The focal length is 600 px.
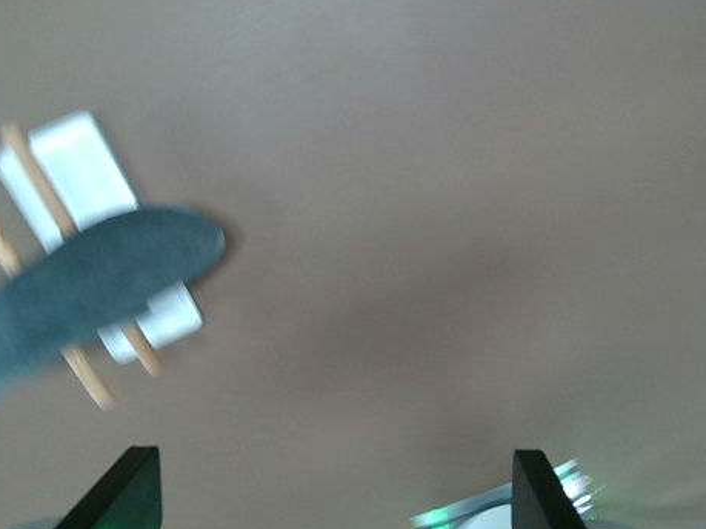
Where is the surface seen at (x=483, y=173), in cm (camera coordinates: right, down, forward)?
(13.4, -9.4, 60.0)

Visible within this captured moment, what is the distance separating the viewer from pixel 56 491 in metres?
0.702

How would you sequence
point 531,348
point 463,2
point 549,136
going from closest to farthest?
point 463,2, point 549,136, point 531,348

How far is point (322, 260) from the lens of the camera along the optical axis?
0.626 m

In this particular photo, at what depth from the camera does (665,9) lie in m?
0.555

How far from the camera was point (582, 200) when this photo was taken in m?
0.610

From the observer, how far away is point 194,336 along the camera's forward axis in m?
0.650

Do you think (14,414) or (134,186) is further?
(14,414)

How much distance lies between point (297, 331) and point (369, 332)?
0.255 ft

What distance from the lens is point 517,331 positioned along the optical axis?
65.1cm

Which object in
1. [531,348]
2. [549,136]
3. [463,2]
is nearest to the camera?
[463,2]

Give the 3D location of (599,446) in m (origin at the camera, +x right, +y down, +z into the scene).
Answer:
(0.289, 0.214, 0.695)

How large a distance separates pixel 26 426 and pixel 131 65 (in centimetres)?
41.2

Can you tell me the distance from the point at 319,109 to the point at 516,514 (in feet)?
1.601

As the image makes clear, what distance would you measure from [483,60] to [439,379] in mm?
342

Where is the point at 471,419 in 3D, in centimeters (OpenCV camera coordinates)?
(13.5, 17.5, 68.2)

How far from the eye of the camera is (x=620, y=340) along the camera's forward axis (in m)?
0.656

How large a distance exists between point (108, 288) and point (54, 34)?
24.7cm

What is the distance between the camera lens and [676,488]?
71.3 cm

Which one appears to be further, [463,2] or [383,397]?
[383,397]

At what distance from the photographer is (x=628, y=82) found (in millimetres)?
575

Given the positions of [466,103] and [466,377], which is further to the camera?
[466,377]

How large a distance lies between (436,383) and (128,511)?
0.558 m
